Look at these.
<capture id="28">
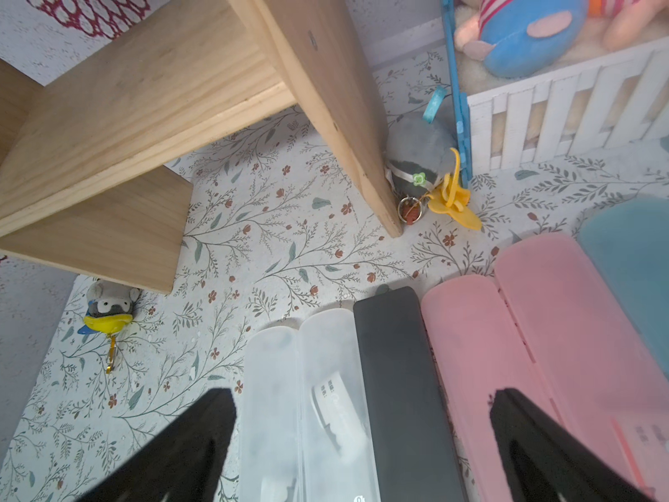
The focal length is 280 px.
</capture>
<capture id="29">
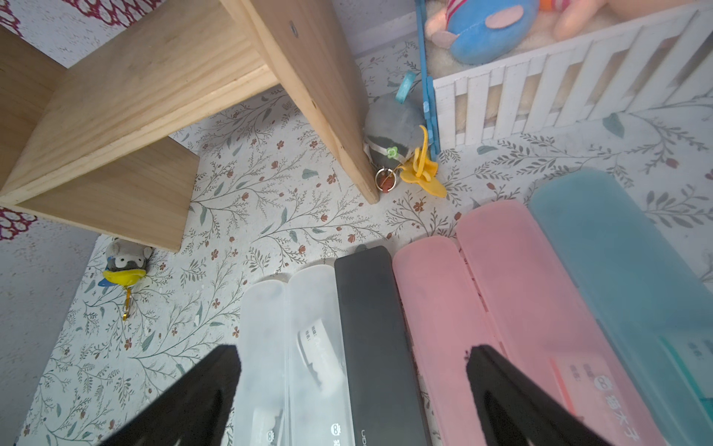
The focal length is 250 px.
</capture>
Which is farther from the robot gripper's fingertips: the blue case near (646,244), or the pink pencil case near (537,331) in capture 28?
the blue case
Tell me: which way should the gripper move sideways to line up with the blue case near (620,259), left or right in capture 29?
right
